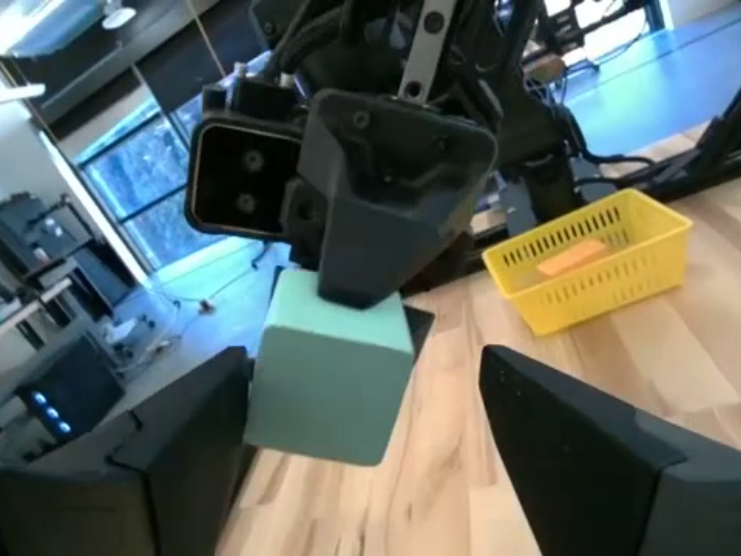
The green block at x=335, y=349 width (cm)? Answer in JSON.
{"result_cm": 2.9}
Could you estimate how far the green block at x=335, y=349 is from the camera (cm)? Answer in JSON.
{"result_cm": 9.5}
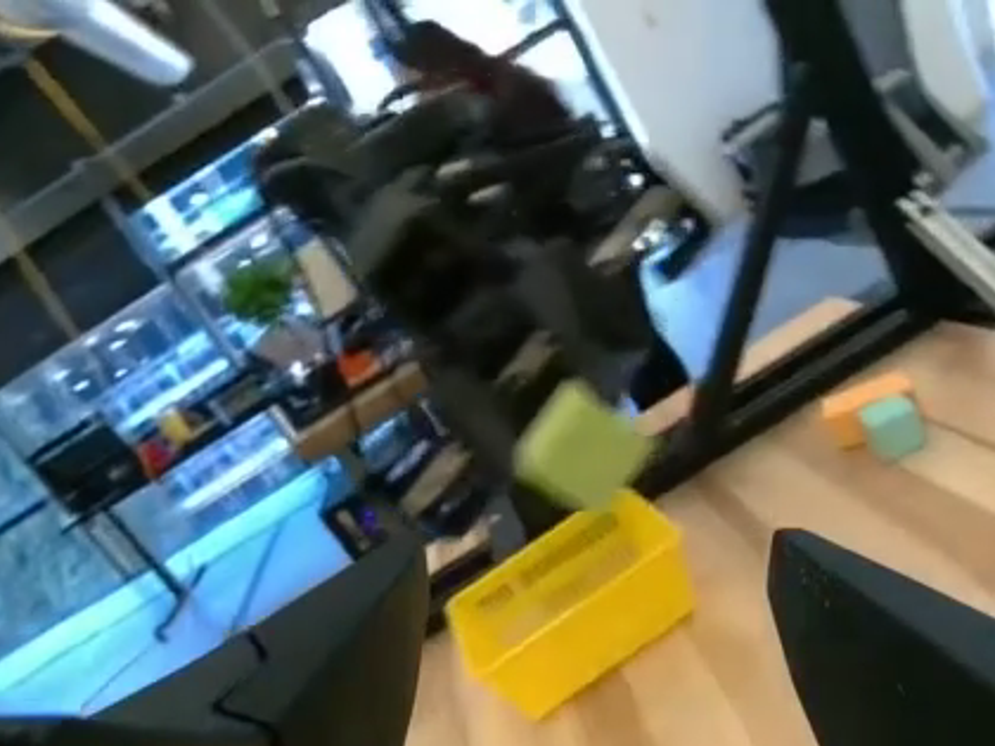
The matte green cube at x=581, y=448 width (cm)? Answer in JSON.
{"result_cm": 3.6}
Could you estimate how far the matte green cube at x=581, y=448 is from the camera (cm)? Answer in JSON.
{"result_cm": 24.8}
